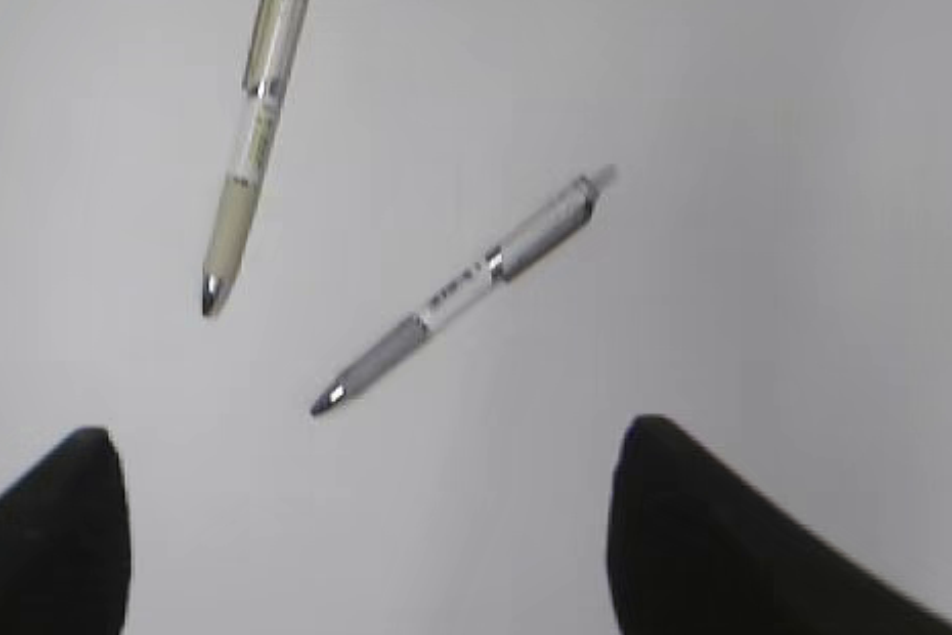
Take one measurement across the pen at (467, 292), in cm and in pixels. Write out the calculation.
Real size ≈ 14.3 cm
Edge pixels: (315, 415), (615, 174)
Apparent size = √((615 - 315)² + (415 - 174)²) = 385 px
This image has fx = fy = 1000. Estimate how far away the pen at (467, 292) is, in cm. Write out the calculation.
Distance from the camera = focal length · real size / apparent size = 1000 · 14.3 / 385 = 37.1 cm
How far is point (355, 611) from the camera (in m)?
0.379
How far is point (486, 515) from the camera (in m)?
0.378
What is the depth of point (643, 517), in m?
0.109
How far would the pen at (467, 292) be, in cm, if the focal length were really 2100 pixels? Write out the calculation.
Distance from the camera = focal length · real size / apparent size = 2100 · 14.3 / 385 = 78.0 cm
